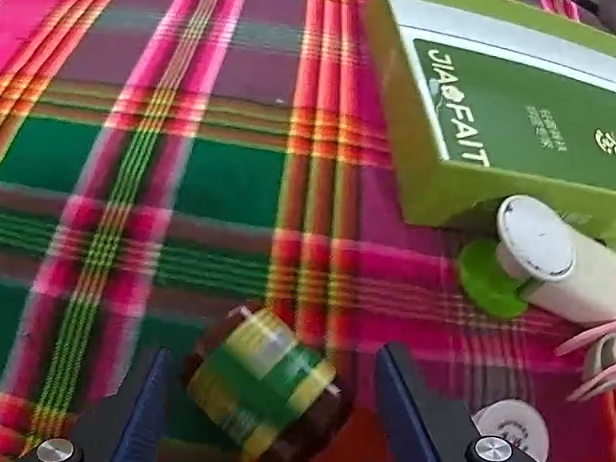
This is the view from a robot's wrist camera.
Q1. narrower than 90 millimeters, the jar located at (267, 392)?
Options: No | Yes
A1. Yes

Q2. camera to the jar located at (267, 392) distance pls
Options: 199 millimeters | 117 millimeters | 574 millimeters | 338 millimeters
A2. 117 millimeters

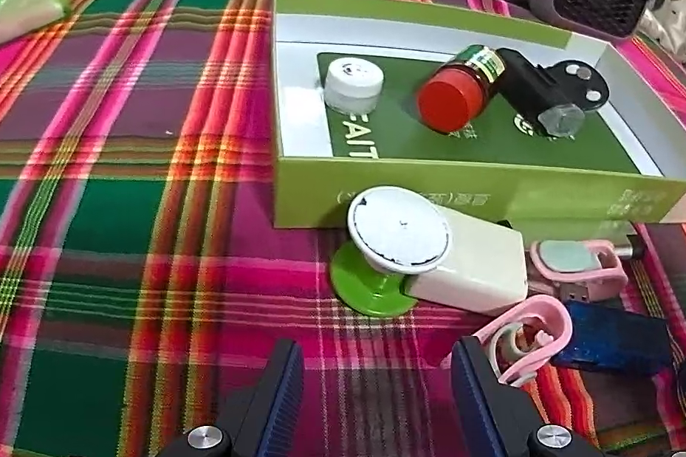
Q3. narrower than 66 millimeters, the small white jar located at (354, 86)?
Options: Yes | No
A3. Yes

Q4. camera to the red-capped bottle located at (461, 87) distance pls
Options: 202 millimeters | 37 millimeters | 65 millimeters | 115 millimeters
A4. 202 millimeters

